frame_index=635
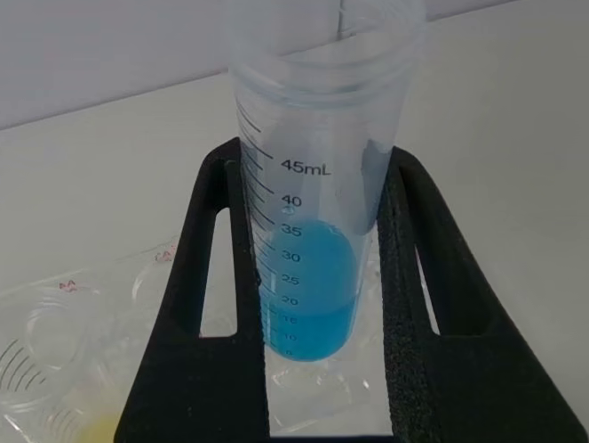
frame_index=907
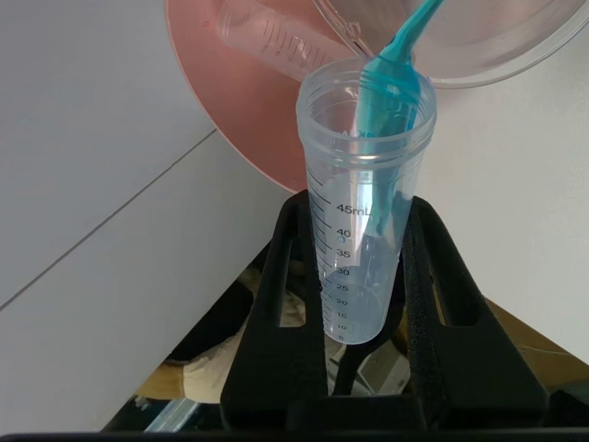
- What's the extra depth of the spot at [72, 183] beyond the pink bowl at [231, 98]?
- 0.050m
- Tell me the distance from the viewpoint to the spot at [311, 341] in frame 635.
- 0.142m
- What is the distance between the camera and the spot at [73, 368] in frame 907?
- 0.468m
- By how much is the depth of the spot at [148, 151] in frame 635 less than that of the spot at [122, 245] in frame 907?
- 0.074m
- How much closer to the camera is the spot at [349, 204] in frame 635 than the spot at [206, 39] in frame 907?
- 0.131m
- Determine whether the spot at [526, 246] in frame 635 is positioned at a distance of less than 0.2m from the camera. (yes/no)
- no
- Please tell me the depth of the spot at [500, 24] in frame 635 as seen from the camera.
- 0.422m
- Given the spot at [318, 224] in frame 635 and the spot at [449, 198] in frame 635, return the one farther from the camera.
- the spot at [449, 198] in frame 635
